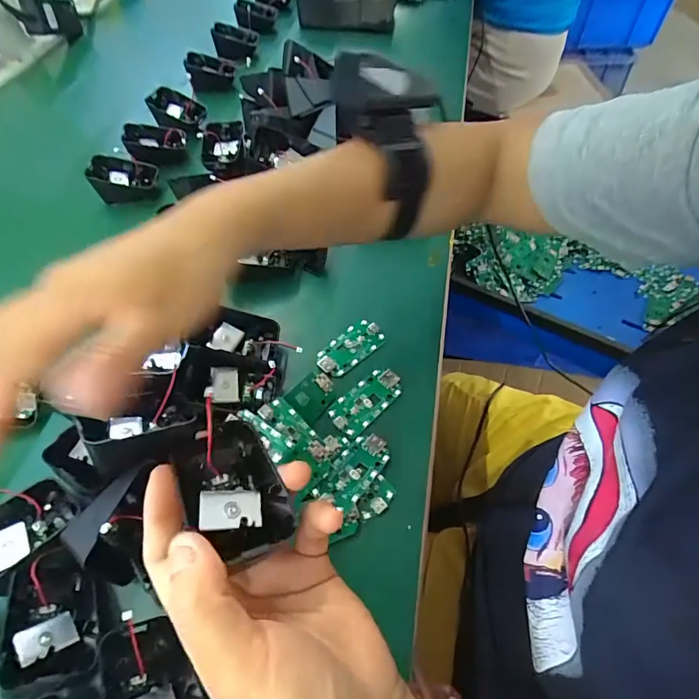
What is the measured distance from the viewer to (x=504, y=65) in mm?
1007

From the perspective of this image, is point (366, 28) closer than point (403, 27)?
Yes

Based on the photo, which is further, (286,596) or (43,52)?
(43,52)

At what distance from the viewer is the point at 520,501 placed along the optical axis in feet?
1.210

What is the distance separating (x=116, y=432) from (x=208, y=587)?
17.1 centimetres

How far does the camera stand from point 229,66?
623mm

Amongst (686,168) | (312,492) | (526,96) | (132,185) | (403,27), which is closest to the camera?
(686,168)

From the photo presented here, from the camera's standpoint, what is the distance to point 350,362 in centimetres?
36.2

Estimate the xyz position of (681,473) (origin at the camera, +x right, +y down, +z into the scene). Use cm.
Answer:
(15.4, 5.8, 19.8)

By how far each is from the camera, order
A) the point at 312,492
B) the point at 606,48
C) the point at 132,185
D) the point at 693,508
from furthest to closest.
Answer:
the point at 606,48 → the point at 132,185 → the point at 312,492 → the point at 693,508

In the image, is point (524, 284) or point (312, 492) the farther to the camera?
point (524, 284)

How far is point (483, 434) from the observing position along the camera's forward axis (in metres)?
0.492

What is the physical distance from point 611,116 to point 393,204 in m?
0.135

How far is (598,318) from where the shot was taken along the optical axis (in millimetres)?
693

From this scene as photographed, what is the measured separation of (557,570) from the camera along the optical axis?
28.9 centimetres

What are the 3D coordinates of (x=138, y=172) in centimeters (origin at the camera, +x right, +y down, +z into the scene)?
(-24.2, -20.4, 49.3)

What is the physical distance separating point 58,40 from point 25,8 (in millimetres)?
67

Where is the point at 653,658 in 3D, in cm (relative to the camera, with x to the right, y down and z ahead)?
(12.4, 12.6, 17.6)

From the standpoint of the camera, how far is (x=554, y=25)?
1.030 m

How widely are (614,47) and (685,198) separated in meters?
1.778

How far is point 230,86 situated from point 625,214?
607 mm

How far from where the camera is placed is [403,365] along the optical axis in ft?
1.258

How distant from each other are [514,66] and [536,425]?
3.096 feet
